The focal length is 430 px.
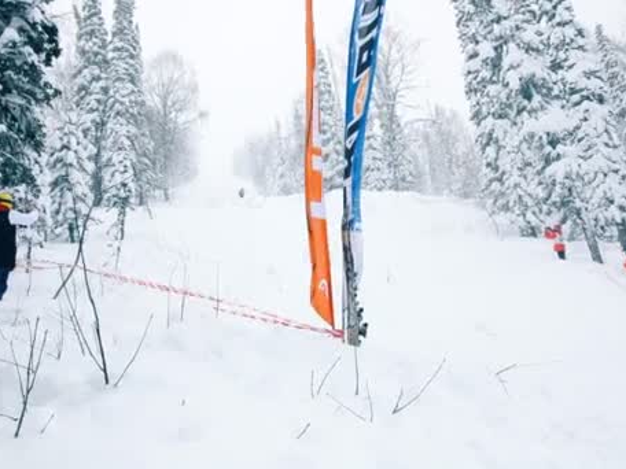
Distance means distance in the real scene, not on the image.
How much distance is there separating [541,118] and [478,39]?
680cm

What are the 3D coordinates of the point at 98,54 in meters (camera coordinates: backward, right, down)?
(-24.26, -12.67, -10.63)

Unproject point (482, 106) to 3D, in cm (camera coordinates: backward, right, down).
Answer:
(-2168, 819, -626)

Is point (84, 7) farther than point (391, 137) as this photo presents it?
No

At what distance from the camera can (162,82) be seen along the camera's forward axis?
37695 millimetres

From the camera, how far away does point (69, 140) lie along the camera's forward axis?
1795 centimetres

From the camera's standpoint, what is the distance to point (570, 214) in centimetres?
1687

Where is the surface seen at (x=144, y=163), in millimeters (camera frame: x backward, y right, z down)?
(-32344, -13109, -5499)

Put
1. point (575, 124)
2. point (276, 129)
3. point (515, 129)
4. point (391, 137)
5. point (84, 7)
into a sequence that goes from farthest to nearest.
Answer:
point (276, 129) → point (391, 137) → point (84, 7) → point (515, 129) → point (575, 124)

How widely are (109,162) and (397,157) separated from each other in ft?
75.3

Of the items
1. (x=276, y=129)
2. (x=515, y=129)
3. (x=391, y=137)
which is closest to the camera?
(x=515, y=129)

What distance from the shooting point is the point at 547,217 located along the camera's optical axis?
1895cm

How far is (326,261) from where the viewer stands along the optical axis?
450cm

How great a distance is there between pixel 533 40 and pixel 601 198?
21.8 ft

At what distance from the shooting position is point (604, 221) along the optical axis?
54.3ft

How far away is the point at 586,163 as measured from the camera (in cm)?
1651

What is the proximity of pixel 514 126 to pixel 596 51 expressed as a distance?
43.2 ft

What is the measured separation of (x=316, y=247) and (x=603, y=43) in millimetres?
30952

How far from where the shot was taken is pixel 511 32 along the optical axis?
19147 mm

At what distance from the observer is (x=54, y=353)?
3.21m

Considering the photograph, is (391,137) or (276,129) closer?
(391,137)

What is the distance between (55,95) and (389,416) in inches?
353

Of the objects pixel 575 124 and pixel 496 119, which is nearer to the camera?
pixel 575 124
